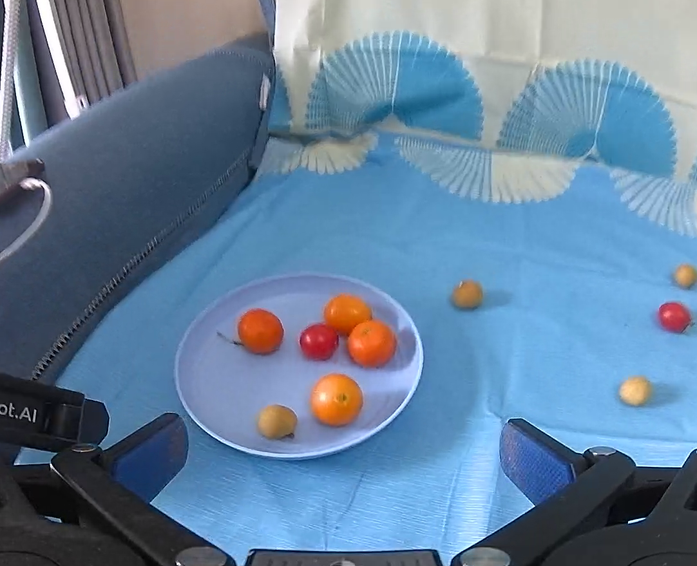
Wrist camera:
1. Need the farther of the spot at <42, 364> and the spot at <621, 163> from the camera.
spot at <621, 163>
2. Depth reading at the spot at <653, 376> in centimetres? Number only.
34.6
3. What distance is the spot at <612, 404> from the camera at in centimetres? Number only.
33.0
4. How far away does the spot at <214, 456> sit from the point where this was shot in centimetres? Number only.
31.8
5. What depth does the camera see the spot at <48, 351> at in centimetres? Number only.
35.1
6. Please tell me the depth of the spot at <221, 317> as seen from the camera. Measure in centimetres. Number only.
40.9
